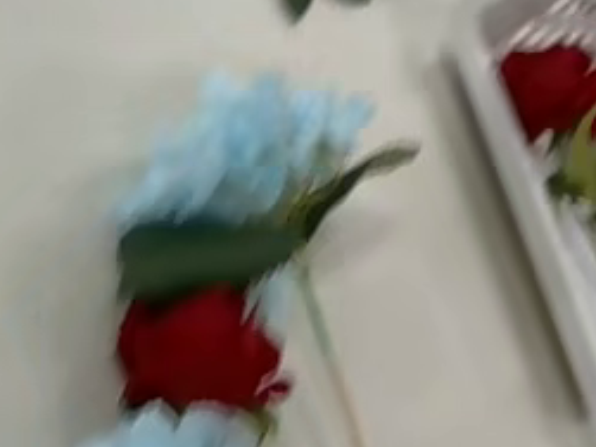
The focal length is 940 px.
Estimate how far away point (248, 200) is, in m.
0.478
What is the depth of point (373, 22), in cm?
69.9
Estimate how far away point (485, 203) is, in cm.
70.9
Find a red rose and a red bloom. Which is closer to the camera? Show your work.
Red rose: pixel (205, 348), depth: about 43.0 cm
Red bloom: pixel (540, 89), depth: about 68.9 cm
Compare the depths: 43.0 < 68.9
Closer: red rose
